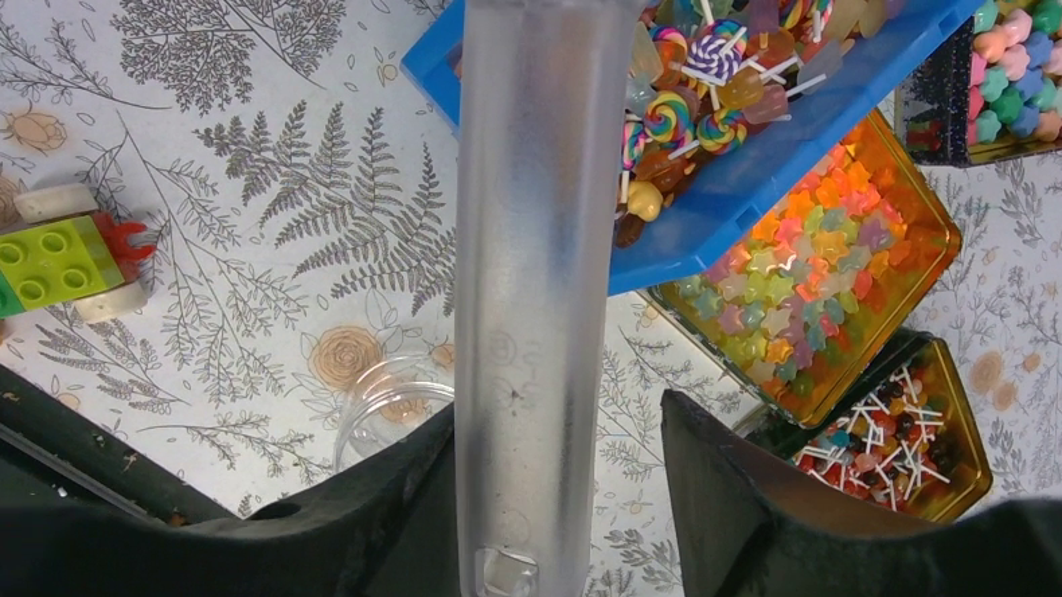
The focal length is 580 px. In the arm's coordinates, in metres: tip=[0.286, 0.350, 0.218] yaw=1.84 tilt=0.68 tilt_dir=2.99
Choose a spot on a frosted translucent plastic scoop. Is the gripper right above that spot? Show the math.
Frosted translucent plastic scoop: pixel (547, 47)
Spot straight below the gripper: (464, 271)
Gap right in the picture ≈ -0.013 m (measured parallel to the ground, though from here the point appears right of the landing spot)
Gap up in the picture ≈ 0.076 m
Picture right, in the arm's axes = (cos(yaw), sin(yaw)) = (cos(1.84), sin(1.84)) = (-0.266, 0.964)
Picture up, in the arm's axes = (-sin(yaw), cos(yaw)) = (-0.964, -0.266)
Move = gap right × picture right + gap up × picture up = -0.013 × (-0.266, 0.964) + 0.076 × (-0.964, -0.266) = (-0.070, -0.033) m
Target = tip + move = (0.286, 0.350) + (-0.070, -0.033) = (0.216, 0.317) m
Distance to move = √((-0.070)² + (-0.033)²) = 0.077 m
Lined up (within 0.02 m)? 0.077 ≥ 0.02, so no
